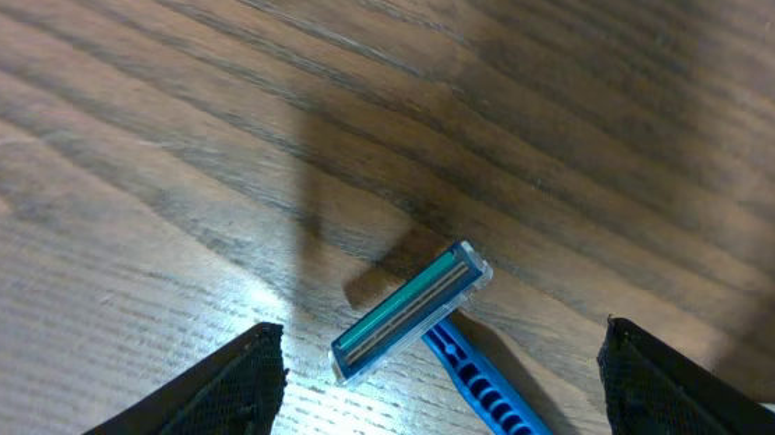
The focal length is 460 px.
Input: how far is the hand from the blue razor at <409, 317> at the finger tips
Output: About 0.011m.
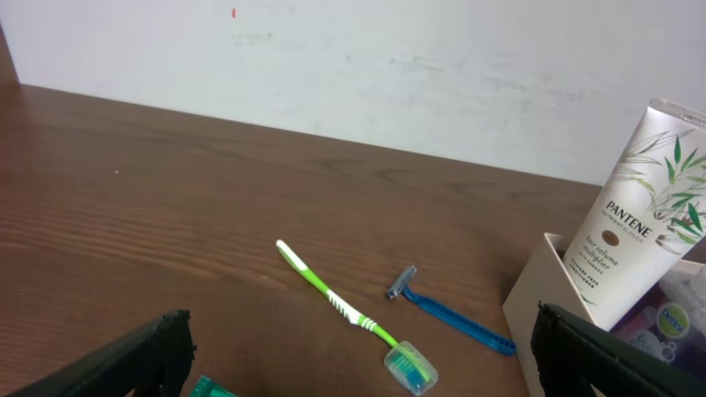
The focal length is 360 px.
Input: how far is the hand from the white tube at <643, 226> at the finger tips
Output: About 0.228m.
